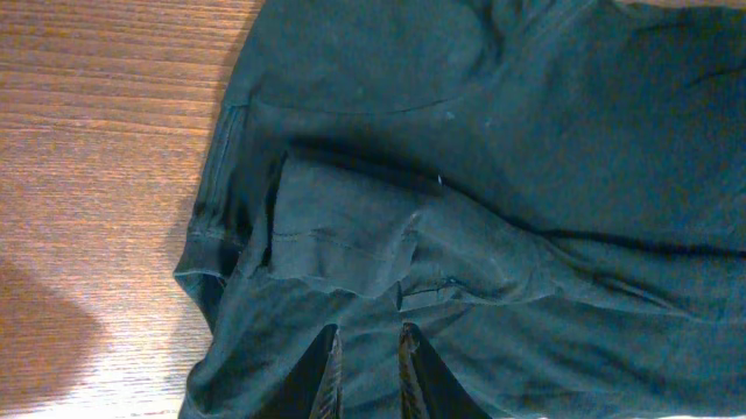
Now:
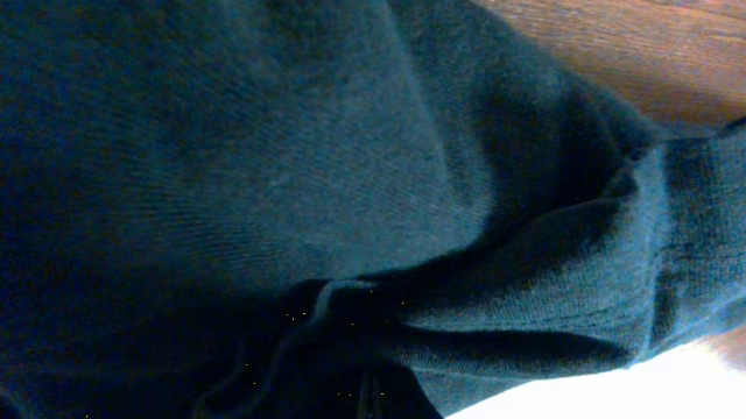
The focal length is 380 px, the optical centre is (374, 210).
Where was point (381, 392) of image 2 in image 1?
on the gripper
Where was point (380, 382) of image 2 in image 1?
on the gripper
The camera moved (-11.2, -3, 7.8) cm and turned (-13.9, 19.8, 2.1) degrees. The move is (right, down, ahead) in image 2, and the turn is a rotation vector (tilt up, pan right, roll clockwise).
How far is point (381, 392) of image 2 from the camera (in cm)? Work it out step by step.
Match in image 1: it moves with the camera, so can't triangulate
Estimated depth ≈ 6.3 cm
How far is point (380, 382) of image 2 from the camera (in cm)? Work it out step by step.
Match in image 1: it moves with the camera, so can't triangulate
Estimated depth ≈ 6.6 cm
